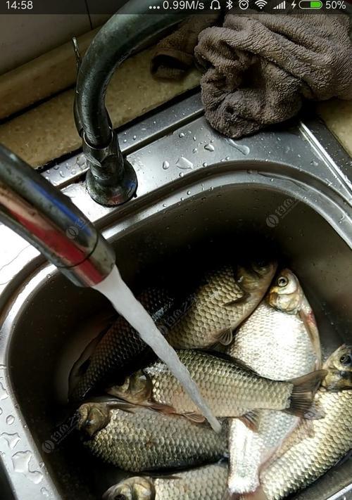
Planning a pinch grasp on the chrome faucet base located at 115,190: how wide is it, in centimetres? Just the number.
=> 4.8
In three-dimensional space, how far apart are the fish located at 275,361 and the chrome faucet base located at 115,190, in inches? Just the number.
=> 9.6
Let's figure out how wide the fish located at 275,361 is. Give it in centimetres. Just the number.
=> 9.6
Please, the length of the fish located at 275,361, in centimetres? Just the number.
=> 22.9
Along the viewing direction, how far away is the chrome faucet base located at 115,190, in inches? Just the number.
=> 30.1
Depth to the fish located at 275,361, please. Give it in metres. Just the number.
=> 0.840
